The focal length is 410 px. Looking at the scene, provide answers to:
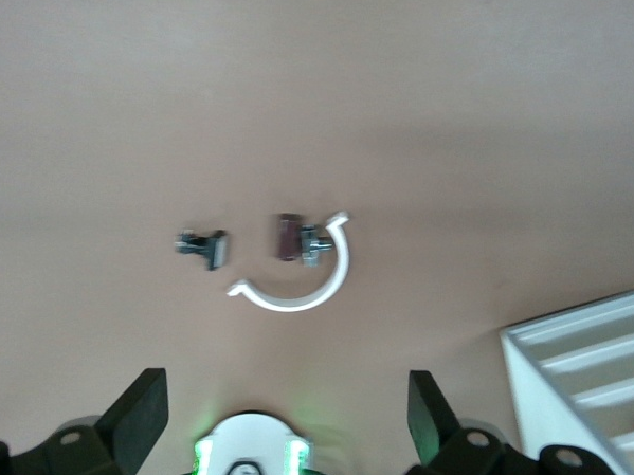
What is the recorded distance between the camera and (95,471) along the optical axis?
3.39 inches

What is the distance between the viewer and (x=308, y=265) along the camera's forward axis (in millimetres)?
576

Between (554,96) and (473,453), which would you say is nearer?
(473,453)

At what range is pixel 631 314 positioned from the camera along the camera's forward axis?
61.8 centimetres

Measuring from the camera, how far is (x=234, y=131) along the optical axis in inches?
20.57

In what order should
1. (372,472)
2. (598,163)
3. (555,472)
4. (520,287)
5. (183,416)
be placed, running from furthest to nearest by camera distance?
(372,472) → (183,416) → (520,287) → (598,163) → (555,472)

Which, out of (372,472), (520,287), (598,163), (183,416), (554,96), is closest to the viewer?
(554,96)

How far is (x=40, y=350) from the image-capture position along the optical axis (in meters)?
0.631

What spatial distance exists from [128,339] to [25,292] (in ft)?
0.525

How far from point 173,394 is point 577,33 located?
77.1 cm

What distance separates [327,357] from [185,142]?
1.273 ft

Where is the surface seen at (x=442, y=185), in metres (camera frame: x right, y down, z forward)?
(0.171, -0.071, 0.560)

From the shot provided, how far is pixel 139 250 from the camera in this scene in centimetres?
57.6

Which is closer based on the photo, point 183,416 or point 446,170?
point 446,170

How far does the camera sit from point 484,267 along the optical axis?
609mm

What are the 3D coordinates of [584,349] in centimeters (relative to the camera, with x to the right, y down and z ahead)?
(37.1, 15.6, 56.7)

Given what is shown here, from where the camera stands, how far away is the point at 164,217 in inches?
22.05

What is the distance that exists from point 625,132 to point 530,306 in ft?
0.901

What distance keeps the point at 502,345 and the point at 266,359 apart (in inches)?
15.03

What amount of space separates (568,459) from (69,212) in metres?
0.611

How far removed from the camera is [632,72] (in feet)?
1.693

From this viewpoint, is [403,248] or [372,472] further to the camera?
[372,472]

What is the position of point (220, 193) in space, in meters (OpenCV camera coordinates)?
(-0.130, -0.060, 0.551)
